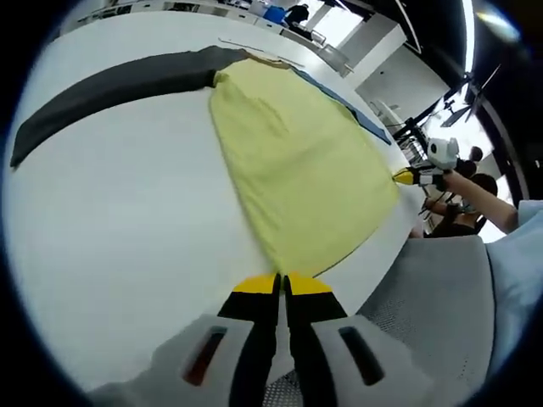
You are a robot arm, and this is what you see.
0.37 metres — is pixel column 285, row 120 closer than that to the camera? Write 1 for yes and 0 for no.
1
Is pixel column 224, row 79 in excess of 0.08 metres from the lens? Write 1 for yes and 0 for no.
1
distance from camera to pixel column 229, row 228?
roughly 0.123 metres
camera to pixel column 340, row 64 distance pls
roughly 2.116 metres
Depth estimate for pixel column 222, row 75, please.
roughly 0.180 metres
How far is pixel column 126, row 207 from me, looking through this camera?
roughly 0.087 metres
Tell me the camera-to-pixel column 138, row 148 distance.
roughly 0.107 metres
